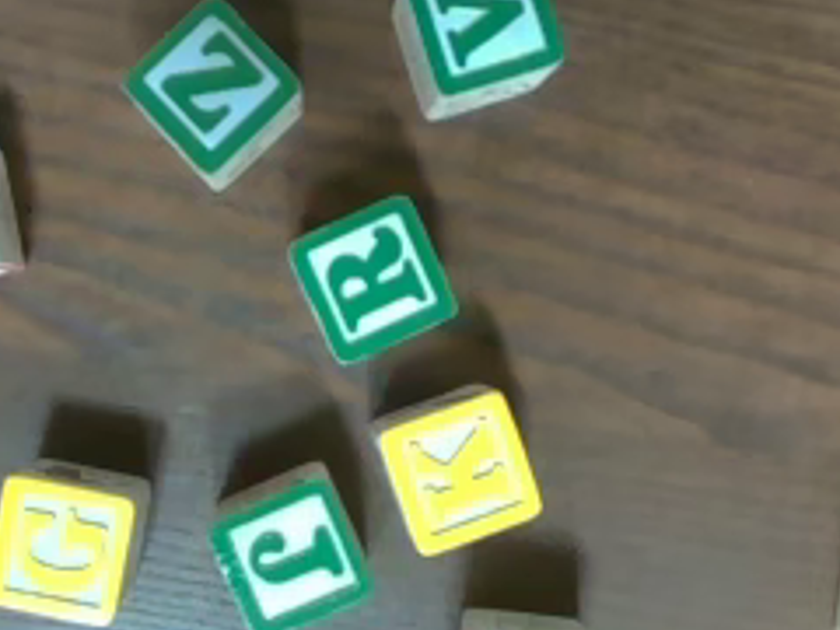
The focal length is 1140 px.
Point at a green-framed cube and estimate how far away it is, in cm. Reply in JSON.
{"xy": [215, 92], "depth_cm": 25.2}
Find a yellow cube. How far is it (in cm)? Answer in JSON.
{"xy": [449, 442], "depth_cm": 25.6}
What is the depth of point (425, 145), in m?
0.283
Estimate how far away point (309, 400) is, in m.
0.285
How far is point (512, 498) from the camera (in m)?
0.257
